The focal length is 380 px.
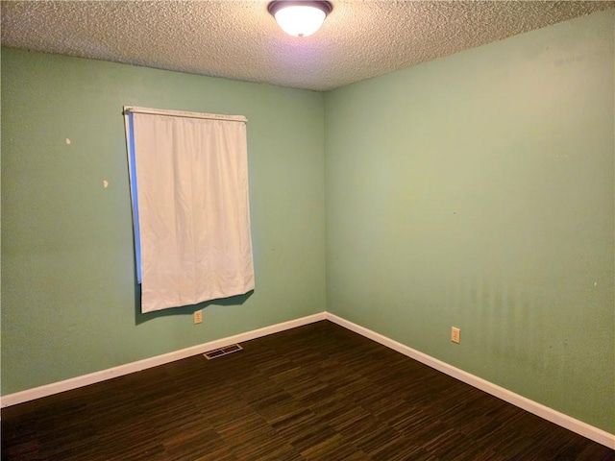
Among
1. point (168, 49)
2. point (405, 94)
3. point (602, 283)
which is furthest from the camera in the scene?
point (405, 94)

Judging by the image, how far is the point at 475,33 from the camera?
89.8 inches

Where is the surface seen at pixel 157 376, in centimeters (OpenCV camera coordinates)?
(-117, 114, 293)

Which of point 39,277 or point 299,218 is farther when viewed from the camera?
point 299,218

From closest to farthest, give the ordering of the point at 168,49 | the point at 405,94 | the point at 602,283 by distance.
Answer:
the point at 602,283
the point at 168,49
the point at 405,94

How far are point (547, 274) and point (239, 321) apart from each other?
8.24 feet

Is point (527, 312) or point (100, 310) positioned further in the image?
point (100, 310)

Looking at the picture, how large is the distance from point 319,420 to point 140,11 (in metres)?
2.53

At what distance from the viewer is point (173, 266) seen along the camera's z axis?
3074mm

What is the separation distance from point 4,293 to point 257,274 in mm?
1886

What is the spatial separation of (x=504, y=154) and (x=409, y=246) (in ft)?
3.39

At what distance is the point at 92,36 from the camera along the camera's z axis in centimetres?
224

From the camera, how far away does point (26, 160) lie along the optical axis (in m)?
2.51

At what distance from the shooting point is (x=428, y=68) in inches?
112

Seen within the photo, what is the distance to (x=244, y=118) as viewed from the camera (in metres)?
3.33

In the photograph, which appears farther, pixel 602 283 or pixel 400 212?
pixel 400 212

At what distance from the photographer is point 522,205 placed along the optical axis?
7.82 feet

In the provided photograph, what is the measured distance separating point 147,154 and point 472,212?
8.04ft

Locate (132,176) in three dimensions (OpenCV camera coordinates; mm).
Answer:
(-1346, -417, 2891)

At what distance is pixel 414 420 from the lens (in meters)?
2.37

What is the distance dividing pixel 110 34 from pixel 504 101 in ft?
8.07

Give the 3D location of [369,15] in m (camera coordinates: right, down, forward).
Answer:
(0.33, -1.15, 2.02)

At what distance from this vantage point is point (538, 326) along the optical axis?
2363 millimetres
